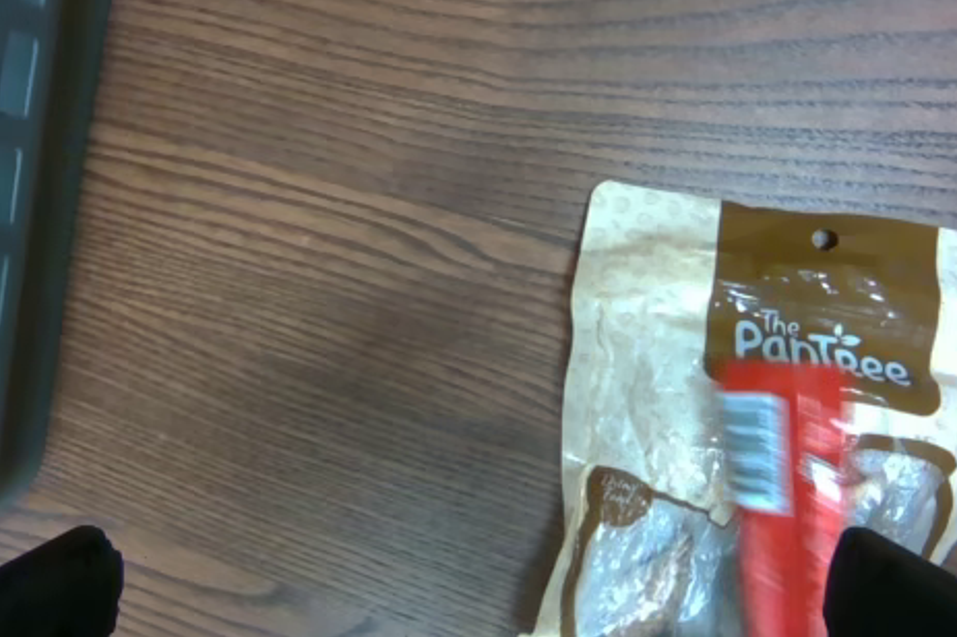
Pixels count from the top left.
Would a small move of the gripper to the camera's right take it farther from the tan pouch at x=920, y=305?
no
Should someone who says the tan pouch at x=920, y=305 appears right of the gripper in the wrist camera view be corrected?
no
